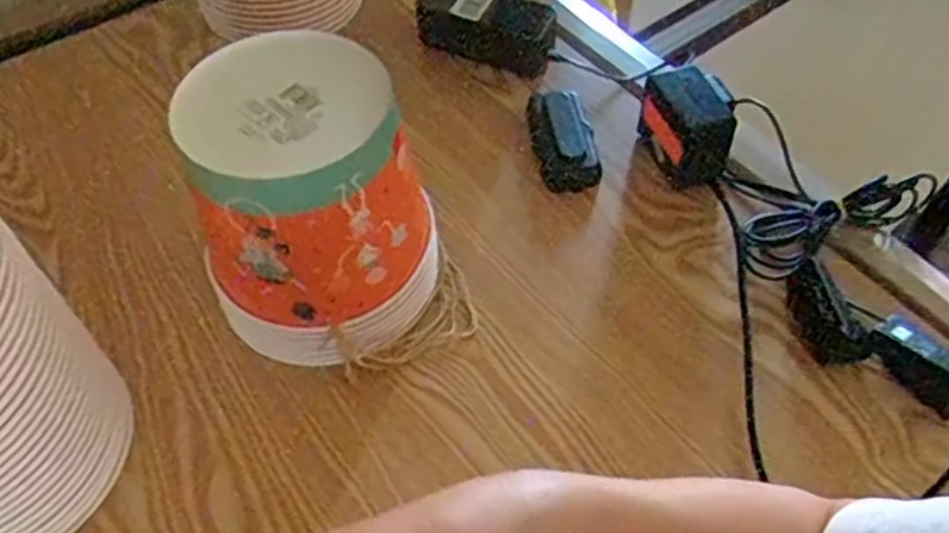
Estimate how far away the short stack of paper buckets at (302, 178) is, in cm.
54.2
